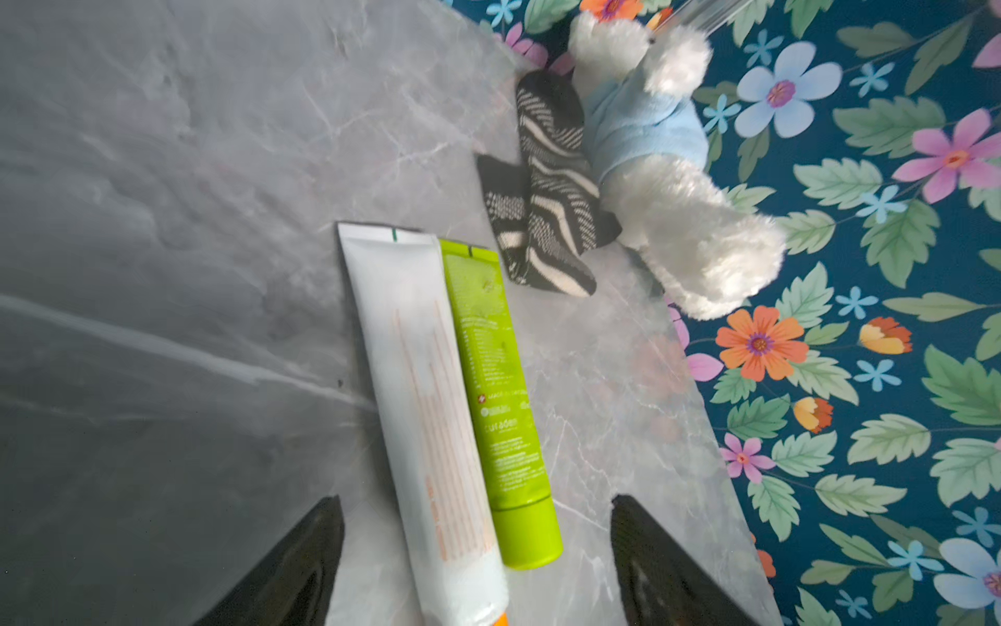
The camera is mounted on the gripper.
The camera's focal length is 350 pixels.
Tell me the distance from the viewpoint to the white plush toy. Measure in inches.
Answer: 11.9 in
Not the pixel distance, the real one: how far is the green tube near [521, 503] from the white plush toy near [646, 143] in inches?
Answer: 11.4 in
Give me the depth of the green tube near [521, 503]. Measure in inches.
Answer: 6.0 in
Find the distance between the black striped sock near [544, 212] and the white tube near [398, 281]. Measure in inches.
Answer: 5.4 in
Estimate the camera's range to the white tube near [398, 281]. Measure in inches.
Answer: 6.0 in
